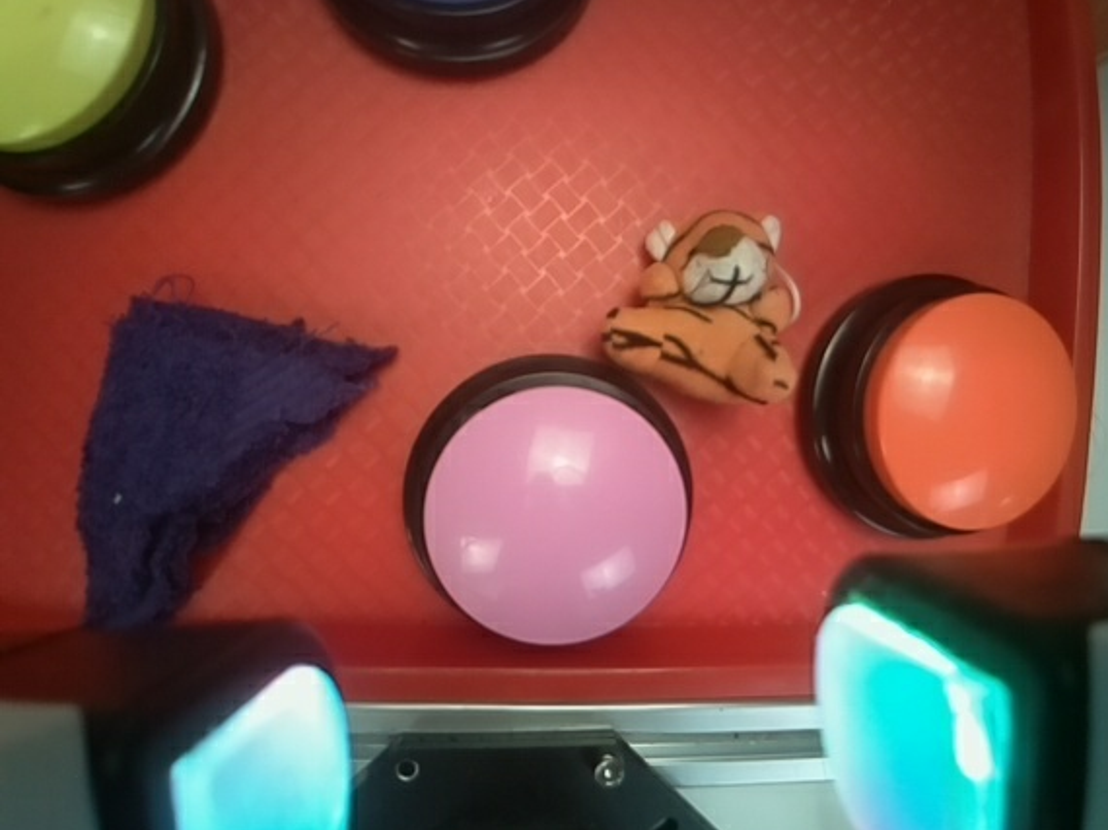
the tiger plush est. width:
53 mm
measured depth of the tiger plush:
177 mm
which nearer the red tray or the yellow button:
The yellow button
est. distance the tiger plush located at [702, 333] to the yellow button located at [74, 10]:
185 mm
